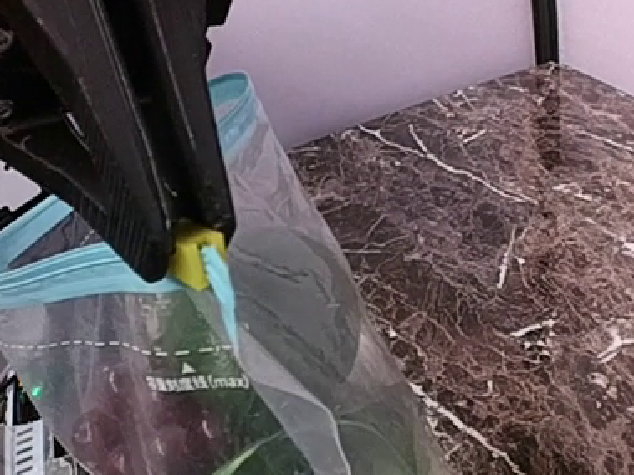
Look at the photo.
**Find out if the surface at (27,338) is farther than 80 mm from the camera
(yes/no)**
yes

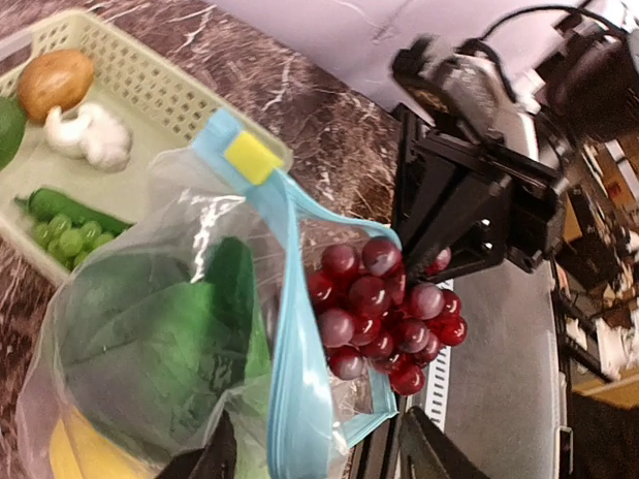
**Find out if the surface at (423,355) is farther than 500 mm from the camera
(yes/no)**
no

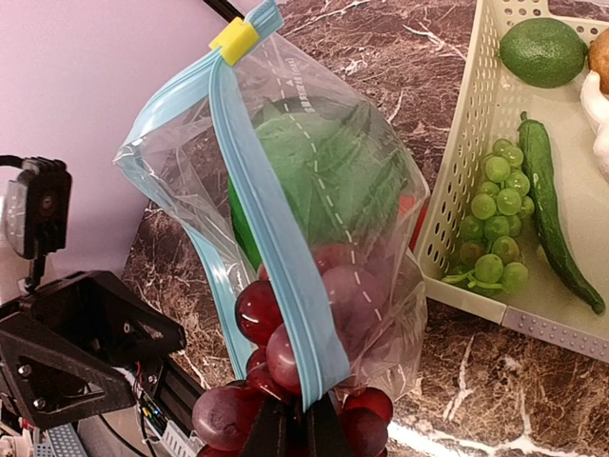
**Find out if the surface at (147,39) is farther than 800 mm from the camera
(yes/no)**
no

